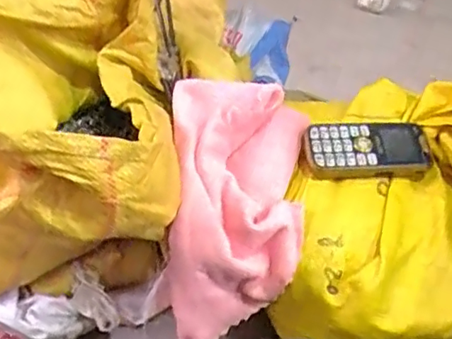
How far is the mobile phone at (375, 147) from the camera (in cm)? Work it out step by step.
Opposite edges: (304, 152), (428, 147)
Physical size across the view ≈ 12.4 cm
Apparent size = √((428 − 304)² + (152 − 147)²) = 124 px
Focal length ≈ 540 px
Depth = focal length × physical size ÷ apparent size = 540 × 12.4 ÷ 124 = 54.0 cm
